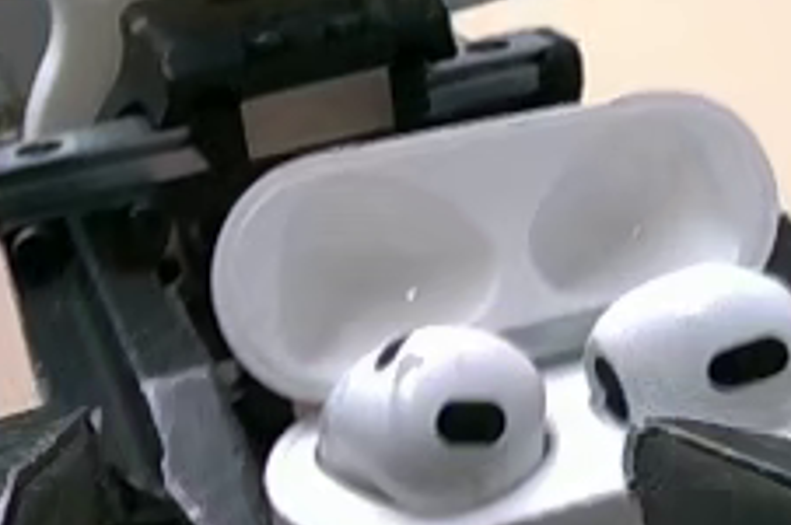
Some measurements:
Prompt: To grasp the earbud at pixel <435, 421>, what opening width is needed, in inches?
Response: 0.7 in

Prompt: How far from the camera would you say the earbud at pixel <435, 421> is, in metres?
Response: 0.106 m

